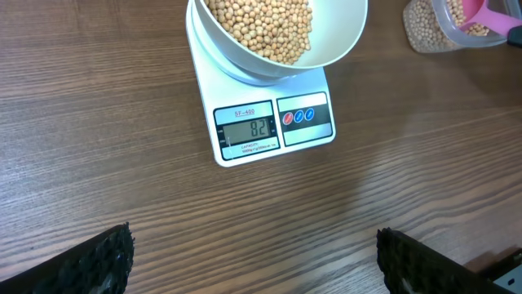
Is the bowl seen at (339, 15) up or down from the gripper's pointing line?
up
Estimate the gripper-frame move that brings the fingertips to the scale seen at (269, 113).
right 0.008 m, down 0.024 m, forward 0.210 m
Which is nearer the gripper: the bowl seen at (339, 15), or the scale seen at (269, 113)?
the scale
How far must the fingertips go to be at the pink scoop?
roughly 0.416 m
